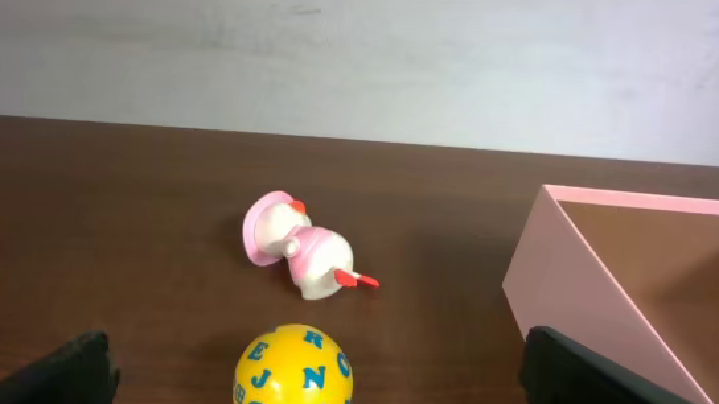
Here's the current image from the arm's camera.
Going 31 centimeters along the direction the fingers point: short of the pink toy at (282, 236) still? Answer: Nope.
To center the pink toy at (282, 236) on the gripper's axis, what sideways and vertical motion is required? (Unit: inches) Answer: Left by 1.3 inches and down by 4.3 inches.
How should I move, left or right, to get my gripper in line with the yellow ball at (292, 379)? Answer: Left.
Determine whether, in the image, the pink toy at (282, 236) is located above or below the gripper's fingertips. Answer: Above.
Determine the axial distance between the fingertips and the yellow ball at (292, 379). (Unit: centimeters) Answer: 8.8 centimeters.
